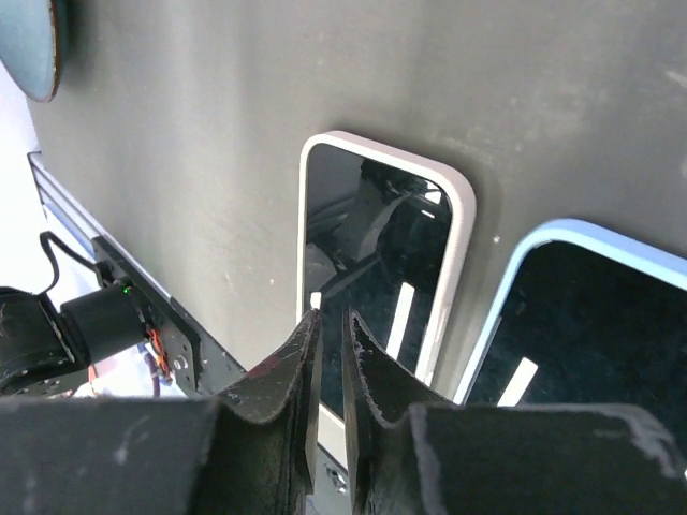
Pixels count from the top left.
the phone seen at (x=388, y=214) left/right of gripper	right
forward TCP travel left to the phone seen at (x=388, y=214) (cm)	3.2
